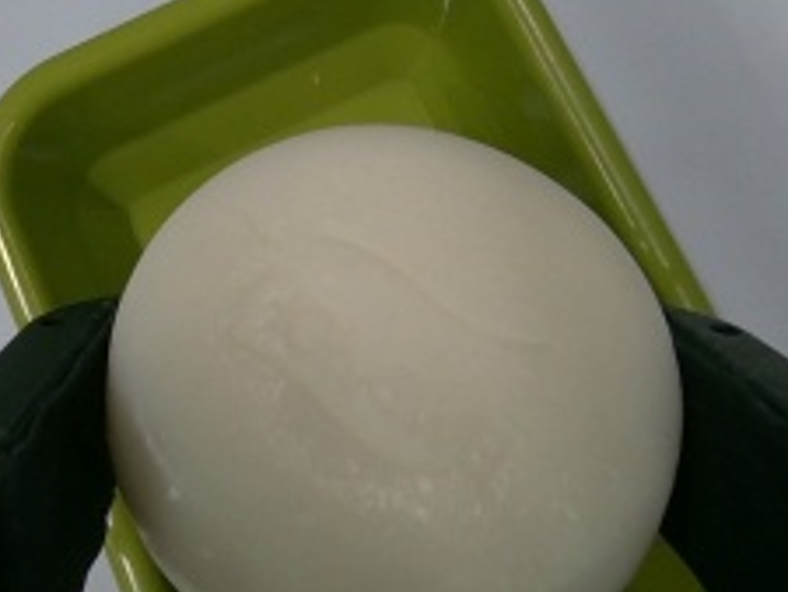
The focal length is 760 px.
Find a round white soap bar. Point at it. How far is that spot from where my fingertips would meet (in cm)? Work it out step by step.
Where the fingertips would meet: at (360, 334), depth ≈ 11.2 cm
Round white soap bar: at (397, 411), depth ≈ 6.7 cm
Ahead = object depth − fingertip depth = 6.7 − 11.2 = -4.5 cm
Right of the fingertips ≈ 0.0 cm
Down from the fingertips ≈ 0.4 cm
Straight-line distance = √(ahead² + right² + down²) = √((-4.5)² + 0.0² + 0.4²) = 4.5 cm
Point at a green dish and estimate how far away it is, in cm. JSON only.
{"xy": [379, 26], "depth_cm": 13.1}
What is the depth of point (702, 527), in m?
0.08
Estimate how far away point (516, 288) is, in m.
0.07
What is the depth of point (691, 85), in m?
0.15
